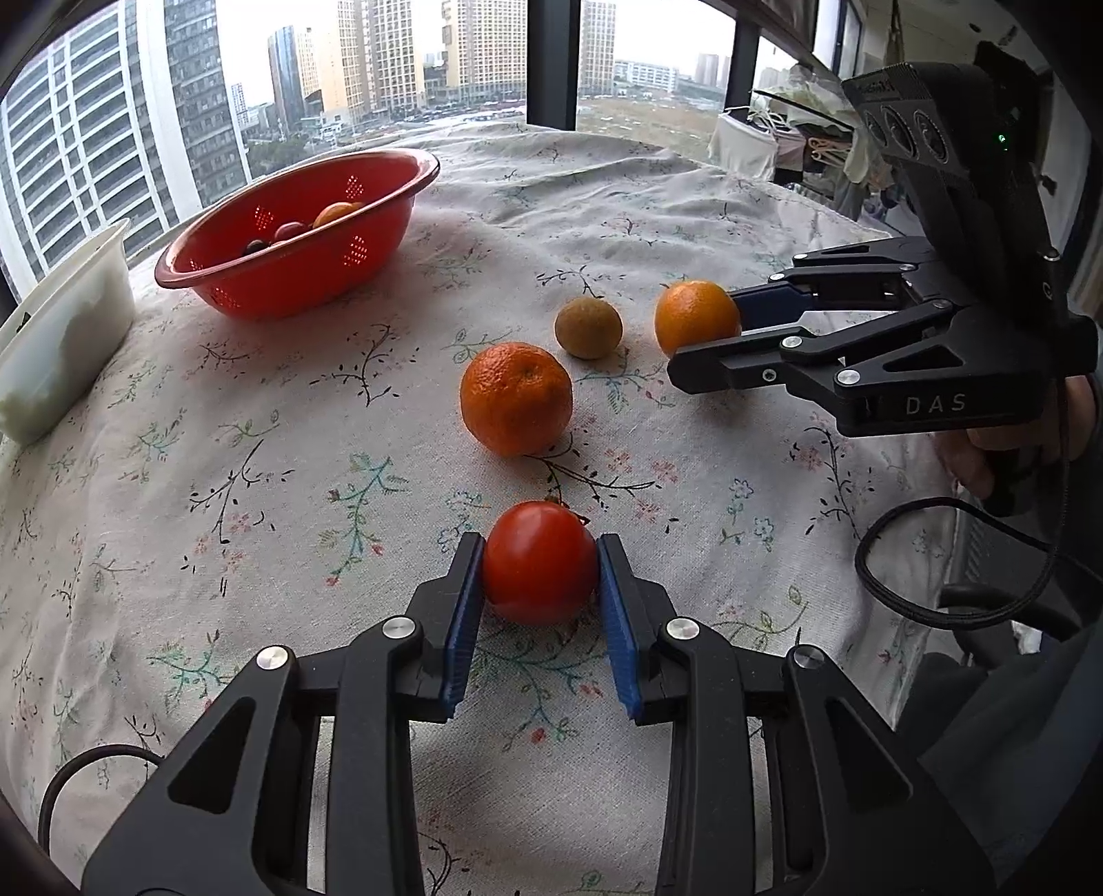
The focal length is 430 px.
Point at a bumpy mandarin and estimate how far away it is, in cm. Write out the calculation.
Location: (515, 399)
Edges: (516, 342), (516, 457)
Size in the image = 457 − 342 = 115 px
True size ≈ 4.2 cm
Distance from the camera = focal length × true size ÷ size in the image = 430 × 4.2 ÷ 115 = 15.7 cm
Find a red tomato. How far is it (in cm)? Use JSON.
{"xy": [540, 562], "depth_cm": 10.8}
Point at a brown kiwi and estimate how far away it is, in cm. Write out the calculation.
Location: (588, 328)
Edges: (554, 328), (622, 328)
Size in the image = 622 − 554 = 68 px
True size ≈ 3.2 cm
Distance from the camera = focal length × true size ÷ size in the image = 430 × 3.2 ÷ 68 = 20.2 cm
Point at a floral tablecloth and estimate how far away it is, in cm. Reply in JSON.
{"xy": [276, 428], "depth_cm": 17.6}
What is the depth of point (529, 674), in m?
0.12
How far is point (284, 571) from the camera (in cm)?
13.4
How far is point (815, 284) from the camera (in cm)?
15.1
